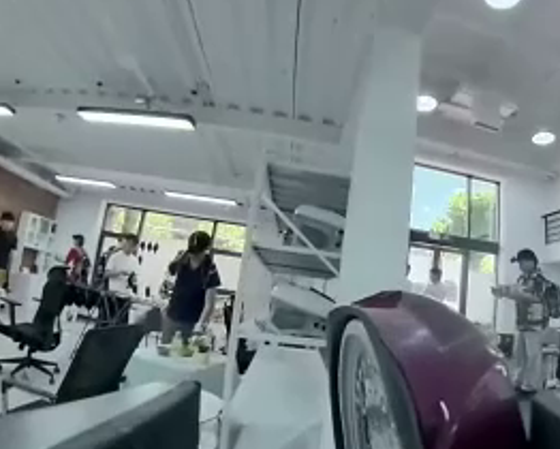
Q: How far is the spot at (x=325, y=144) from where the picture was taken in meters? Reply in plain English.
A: Around 3.24 m.
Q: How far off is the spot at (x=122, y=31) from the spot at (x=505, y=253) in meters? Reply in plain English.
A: About 7.75 m.
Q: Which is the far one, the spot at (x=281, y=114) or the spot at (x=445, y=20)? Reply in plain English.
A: Farther: the spot at (x=445, y=20)
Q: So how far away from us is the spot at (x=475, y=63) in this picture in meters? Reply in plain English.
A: About 5.29 m.
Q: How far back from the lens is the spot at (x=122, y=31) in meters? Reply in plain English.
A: 2.35 m, roughly.
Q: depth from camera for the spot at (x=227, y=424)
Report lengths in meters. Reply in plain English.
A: Around 1.39 m.
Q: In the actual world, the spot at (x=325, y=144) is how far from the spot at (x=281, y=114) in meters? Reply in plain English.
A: The distance is about 0.55 m.
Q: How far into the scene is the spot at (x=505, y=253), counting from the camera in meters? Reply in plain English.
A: It's roughly 6.16 m from the lens.
